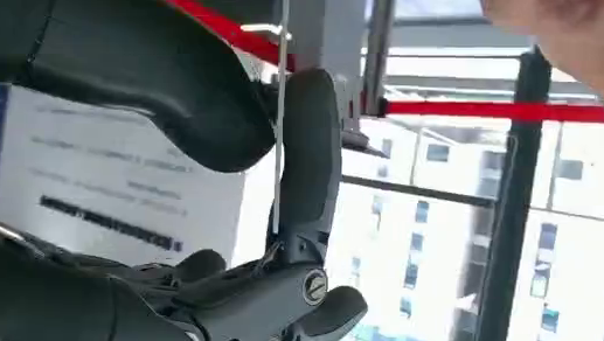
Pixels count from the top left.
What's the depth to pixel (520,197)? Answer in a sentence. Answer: Pixel (520,197) appears at a camera distance of 3.24 meters.
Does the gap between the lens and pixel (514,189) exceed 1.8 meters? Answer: Yes.
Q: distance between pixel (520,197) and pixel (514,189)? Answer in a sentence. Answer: The estimated distance from pixel (514,189) to pixel (520,197) is 0.06 meters.
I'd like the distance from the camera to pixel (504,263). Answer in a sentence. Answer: The image puts pixel (504,263) at a depth of 3.21 meters.
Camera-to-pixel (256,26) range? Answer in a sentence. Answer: Looking through the camera, pixel (256,26) is about 3.28 meters away.
